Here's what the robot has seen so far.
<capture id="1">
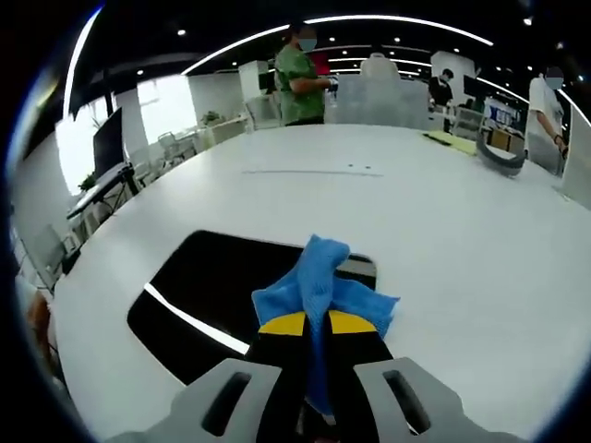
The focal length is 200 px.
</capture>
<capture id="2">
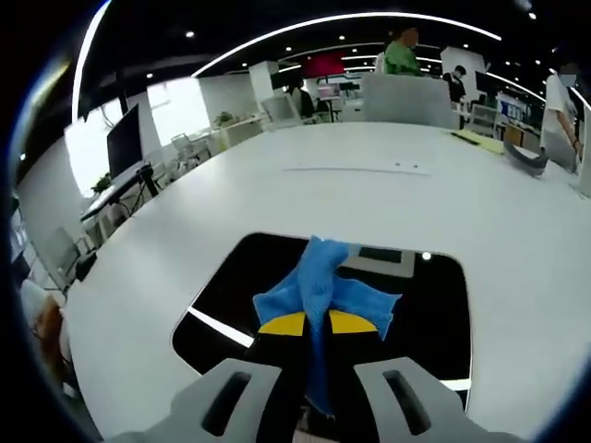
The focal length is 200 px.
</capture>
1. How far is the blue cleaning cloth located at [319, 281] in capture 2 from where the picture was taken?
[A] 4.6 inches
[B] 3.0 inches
A
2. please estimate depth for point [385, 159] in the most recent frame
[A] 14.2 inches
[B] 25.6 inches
A
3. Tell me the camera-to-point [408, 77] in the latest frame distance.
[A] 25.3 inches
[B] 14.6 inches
A
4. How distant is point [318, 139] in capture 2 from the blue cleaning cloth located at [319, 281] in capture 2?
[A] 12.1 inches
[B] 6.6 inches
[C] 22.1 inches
C
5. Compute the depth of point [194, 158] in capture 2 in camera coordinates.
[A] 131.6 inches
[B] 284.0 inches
A
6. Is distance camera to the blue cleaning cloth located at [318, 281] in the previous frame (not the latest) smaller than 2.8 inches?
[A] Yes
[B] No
B
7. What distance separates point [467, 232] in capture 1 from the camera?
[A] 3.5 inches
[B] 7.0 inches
B
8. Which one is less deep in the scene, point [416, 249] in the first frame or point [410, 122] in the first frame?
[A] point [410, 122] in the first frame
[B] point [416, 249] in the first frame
B
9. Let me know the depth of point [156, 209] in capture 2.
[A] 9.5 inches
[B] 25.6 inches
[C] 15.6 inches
C
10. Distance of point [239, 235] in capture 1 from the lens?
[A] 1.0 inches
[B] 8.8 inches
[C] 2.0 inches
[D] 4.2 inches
B
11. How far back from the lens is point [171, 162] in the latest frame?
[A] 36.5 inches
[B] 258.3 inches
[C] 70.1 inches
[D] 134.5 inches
D
